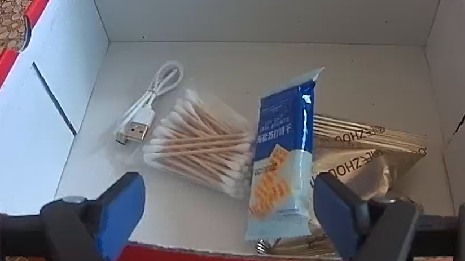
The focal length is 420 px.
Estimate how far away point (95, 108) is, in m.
0.315
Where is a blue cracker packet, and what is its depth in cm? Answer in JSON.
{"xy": [283, 156], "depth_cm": 22.3}
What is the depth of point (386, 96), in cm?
30.0
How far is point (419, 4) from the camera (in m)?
0.293
